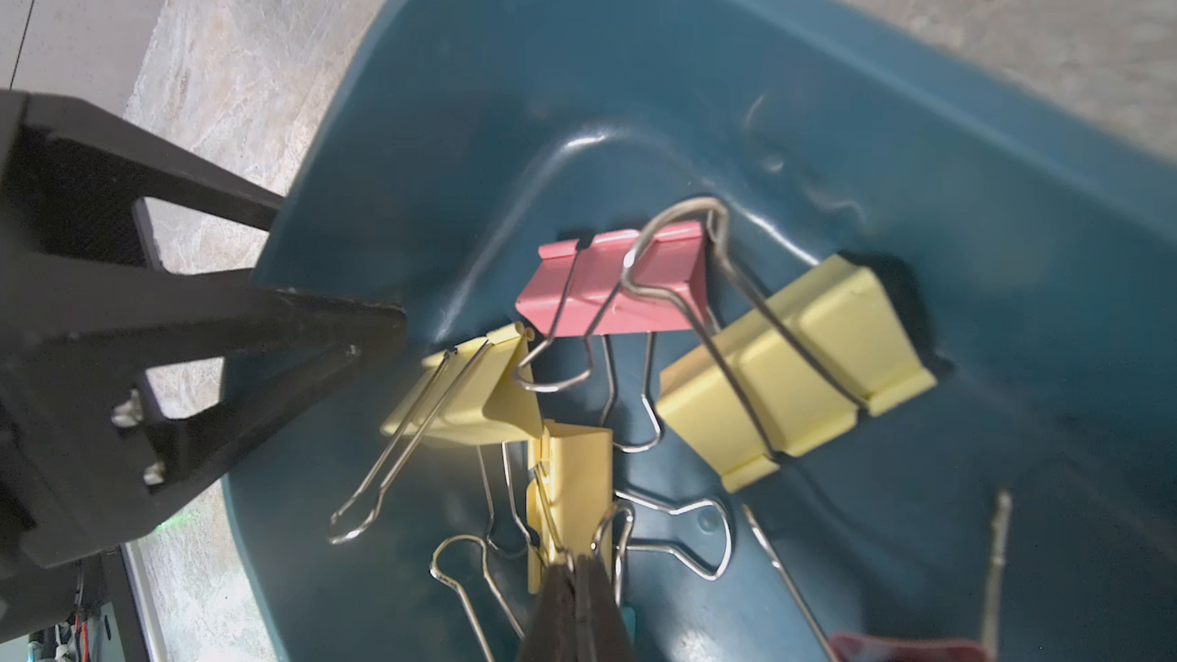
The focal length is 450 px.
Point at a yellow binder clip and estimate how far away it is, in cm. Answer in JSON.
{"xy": [768, 390], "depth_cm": 9.9}
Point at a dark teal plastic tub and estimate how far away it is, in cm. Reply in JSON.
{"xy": [588, 71], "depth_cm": 11.5}
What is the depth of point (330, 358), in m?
0.128
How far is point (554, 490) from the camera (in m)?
0.123
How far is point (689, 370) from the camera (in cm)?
10.8
